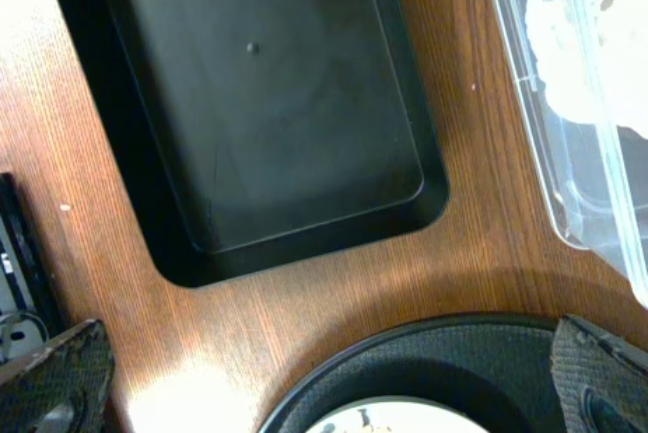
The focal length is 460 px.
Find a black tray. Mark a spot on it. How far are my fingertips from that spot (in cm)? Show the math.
Where the fingertips would meet: pixel (331, 342), depth ~ 9.5 cm
Black tray: pixel (237, 27), depth ~ 29.5 cm
Forward = object depth - fingertip depth = 29.5 - 9.5 = 20.0 cm
Right of the fingertips ~ -6.3 cm
Down from the fingertips ~ -13.4 cm
Total distance = sqrt(forward**2 + right**2 + down**2) = sqrt(20.0**2 + (-6.3)**2 + (-13.4)**2) = 24.9 cm
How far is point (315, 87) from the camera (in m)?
0.298
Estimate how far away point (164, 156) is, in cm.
31.2
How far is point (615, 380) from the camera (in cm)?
7.5
